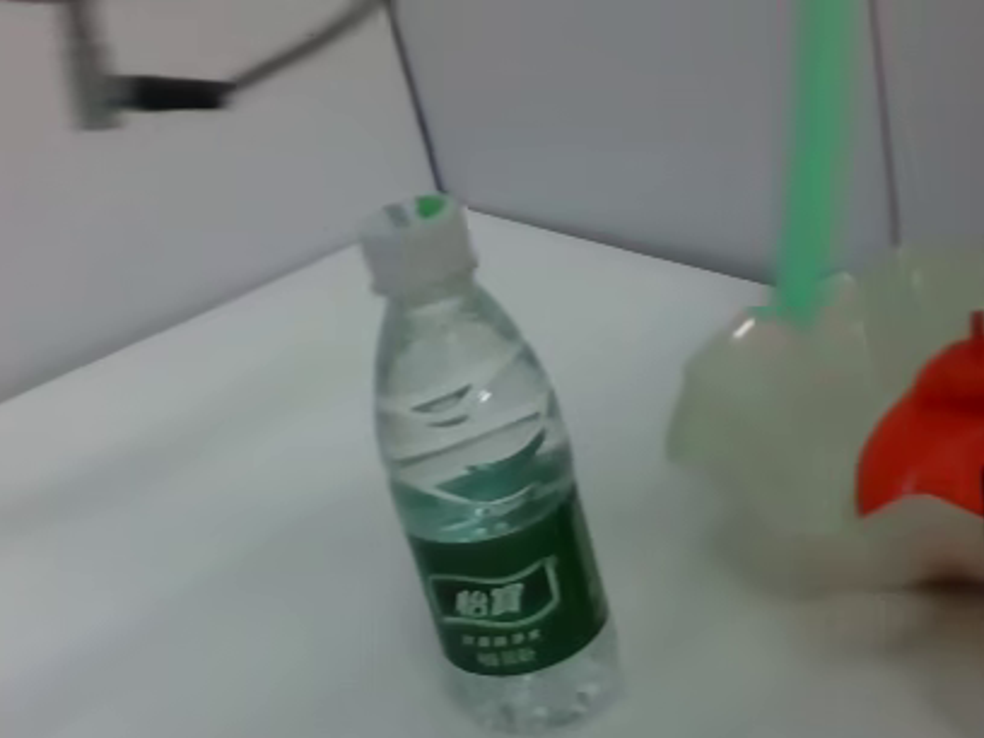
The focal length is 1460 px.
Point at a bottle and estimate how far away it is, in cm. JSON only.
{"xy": [471, 430], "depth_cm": 44.2}
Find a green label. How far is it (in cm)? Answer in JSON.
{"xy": [519, 601], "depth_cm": 46.6}
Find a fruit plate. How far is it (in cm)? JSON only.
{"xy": [782, 406], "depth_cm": 59.4}
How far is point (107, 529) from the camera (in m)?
0.720
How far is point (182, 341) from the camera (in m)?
0.919
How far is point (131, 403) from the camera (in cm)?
85.3
